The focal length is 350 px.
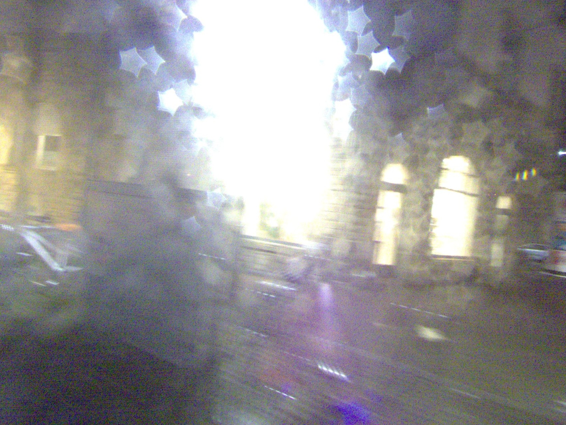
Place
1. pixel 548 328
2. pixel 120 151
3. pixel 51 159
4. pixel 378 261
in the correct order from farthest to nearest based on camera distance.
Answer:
1. pixel 51 159
2. pixel 120 151
3. pixel 378 261
4. pixel 548 328

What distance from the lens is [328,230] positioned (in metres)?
7.23

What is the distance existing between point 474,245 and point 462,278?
4.01ft

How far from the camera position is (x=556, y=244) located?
1556cm

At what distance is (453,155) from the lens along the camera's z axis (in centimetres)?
892

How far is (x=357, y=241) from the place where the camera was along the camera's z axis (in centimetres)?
719

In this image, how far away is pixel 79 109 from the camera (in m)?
10.6

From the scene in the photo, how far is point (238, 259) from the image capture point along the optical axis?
11.3ft

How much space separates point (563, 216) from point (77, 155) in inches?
769

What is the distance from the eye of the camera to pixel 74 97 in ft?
34.8

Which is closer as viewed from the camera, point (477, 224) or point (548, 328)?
point (548, 328)

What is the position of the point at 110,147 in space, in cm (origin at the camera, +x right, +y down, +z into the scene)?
(-491, -176, 1024)

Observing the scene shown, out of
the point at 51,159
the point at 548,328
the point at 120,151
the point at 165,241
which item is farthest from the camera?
the point at 51,159

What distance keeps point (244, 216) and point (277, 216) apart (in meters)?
5.55

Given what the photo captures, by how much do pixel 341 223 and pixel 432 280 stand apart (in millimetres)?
3176

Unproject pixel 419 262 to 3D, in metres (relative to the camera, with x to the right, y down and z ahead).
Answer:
(3.36, 1.18, 8.41)

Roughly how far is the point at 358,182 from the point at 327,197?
68cm

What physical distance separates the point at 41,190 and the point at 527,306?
43.5ft

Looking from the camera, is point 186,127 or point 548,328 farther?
point 186,127

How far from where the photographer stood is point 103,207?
3690mm

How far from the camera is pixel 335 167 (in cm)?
720

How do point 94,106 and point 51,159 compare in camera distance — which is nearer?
point 94,106

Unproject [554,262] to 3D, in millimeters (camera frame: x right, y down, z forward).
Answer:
(12596, 2216, 15573)
